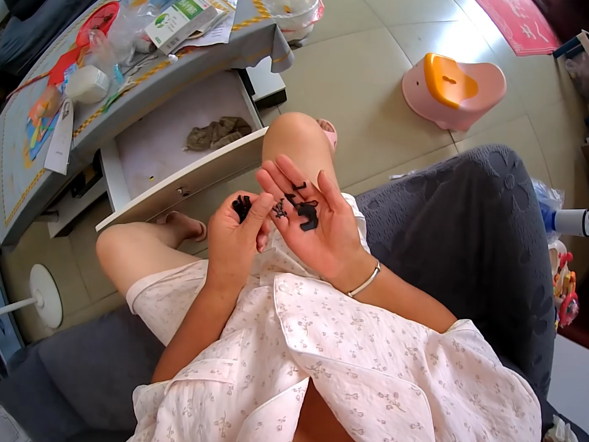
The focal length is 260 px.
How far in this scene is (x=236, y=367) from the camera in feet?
0.67

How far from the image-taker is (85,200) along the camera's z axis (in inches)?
32.32

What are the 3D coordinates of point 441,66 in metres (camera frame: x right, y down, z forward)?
(0.529, -0.568, 0.715)

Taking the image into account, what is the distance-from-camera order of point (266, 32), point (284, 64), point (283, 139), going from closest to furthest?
point (283, 139)
point (266, 32)
point (284, 64)

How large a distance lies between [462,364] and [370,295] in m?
0.15

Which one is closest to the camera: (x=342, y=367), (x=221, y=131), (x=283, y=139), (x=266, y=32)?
(x=342, y=367)

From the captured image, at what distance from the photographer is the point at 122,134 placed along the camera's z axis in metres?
0.74

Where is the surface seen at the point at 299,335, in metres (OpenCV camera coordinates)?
(0.004, 0.101, 0.213)

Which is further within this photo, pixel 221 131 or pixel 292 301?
pixel 221 131

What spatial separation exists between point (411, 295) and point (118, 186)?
0.84 m

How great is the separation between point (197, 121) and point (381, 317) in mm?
754

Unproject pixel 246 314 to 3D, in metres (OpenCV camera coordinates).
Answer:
(-0.058, 0.112, 0.294)

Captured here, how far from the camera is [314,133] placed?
41.7cm

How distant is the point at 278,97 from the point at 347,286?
2.462 feet

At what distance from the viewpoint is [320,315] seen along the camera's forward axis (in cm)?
25.1

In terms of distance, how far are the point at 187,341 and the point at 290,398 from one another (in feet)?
0.62

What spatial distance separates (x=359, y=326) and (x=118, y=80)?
0.71 meters

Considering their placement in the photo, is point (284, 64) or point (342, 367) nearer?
point (342, 367)

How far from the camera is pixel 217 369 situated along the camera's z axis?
19.8 cm

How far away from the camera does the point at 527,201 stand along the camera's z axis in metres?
0.32

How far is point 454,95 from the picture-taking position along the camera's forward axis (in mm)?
733

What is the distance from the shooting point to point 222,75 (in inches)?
25.74

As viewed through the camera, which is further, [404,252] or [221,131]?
[221,131]
